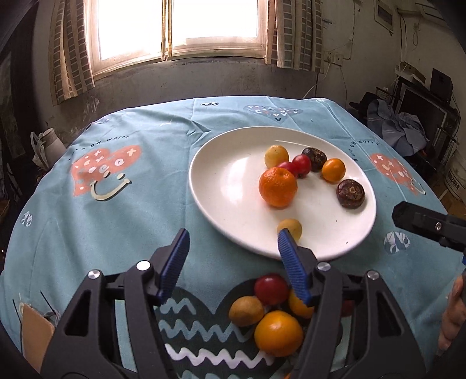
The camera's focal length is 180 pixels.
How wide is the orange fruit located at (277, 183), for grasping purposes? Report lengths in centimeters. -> 4.4 cm
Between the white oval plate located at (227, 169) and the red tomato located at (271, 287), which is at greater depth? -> The white oval plate
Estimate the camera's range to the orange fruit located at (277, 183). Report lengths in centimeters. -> 19.1 cm
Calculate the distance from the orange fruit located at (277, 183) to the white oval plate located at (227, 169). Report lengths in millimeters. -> 89 mm
